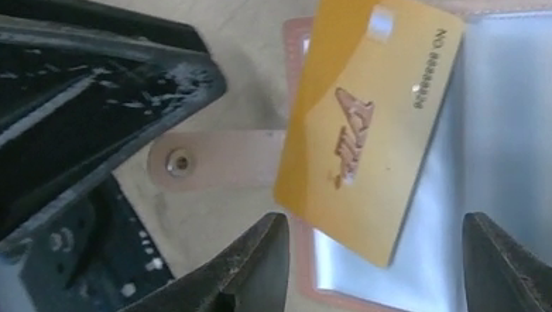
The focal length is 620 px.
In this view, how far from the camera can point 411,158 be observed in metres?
0.19

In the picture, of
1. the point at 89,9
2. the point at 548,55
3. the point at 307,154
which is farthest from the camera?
the point at 307,154

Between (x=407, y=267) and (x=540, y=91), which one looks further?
(x=407, y=267)

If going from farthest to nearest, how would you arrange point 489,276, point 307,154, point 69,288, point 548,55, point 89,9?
point 69,288
point 307,154
point 89,9
point 548,55
point 489,276

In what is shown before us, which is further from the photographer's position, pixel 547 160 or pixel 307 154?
pixel 307 154

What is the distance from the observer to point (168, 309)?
90 mm

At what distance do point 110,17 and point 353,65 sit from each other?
0.08 metres

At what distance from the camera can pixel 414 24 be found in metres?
0.18

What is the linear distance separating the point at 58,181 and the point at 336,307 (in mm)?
108

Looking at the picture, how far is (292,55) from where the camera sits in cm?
23.2

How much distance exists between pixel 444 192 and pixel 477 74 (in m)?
0.04

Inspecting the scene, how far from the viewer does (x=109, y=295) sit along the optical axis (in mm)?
344

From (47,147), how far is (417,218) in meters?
0.11

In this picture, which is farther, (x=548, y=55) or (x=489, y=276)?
(x=548, y=55)

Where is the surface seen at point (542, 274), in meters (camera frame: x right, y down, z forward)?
(0.044, 0.020, 0.095)

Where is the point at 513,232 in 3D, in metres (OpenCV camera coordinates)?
(0.070, 0.023, 0.172)

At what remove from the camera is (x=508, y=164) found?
0.562 ft

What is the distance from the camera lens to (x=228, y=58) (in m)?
0.26

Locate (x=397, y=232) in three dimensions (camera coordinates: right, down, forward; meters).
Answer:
(0.041, 0.025, 0.200)

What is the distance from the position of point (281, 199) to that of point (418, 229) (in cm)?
5.9

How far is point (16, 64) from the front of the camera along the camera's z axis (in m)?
0.17

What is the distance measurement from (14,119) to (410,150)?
11.1cm

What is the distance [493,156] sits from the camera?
0.573 ft
